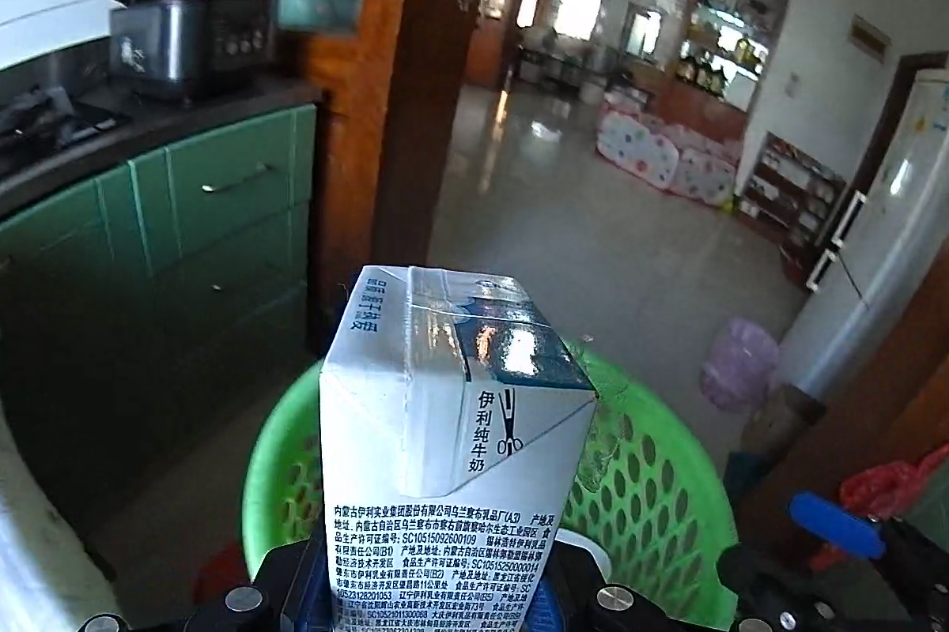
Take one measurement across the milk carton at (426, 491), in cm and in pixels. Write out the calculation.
True size ≈ 4.0 cm
Edges: (324, 491), (566, 491)
Size in the image = 566 − 324 = 242 px
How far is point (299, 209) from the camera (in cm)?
92.5
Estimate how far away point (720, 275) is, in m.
2.269
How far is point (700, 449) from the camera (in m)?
0.274
